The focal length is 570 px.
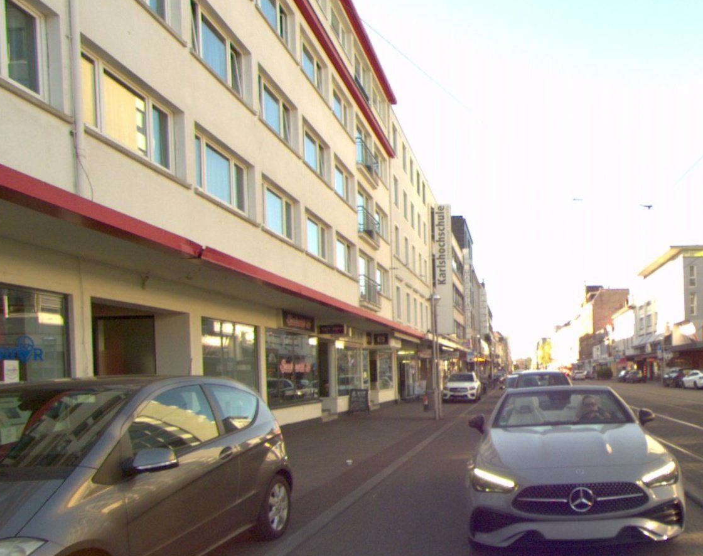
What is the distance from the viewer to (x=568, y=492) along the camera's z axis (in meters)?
3.83

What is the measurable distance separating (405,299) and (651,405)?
16.3 metres

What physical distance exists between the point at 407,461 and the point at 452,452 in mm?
1444

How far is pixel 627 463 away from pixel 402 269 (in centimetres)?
2898

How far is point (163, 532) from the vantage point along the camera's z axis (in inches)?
161

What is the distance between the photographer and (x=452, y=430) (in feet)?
54.8

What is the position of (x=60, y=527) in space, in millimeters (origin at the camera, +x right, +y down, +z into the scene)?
(-1465, 1342, 3483)

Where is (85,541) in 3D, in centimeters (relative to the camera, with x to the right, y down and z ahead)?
(-140, 147, 358)

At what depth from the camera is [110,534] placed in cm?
375

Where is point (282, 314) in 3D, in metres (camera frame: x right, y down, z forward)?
(-1.62, 1.03, 16.68)

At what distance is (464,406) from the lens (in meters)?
26.8

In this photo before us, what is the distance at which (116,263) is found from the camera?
32.4 feet

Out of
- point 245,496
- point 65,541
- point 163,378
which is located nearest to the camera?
point 65,541

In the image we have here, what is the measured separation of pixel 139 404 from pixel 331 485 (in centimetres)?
489

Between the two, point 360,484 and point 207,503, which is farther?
point 360,484

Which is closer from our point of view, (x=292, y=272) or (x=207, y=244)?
(x=207, y=244)

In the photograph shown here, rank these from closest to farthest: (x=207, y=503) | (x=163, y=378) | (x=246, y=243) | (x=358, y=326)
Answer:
(x=207, y=503)
(x=163, y=378)
(x=246, y=243)
(x=358, y=326)

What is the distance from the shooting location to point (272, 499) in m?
5.62

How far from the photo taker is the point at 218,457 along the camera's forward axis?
495 cm

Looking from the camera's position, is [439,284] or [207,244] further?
[439,284]

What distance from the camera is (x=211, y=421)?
524cm

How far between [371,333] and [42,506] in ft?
71.8

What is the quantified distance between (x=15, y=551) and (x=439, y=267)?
4238 cm
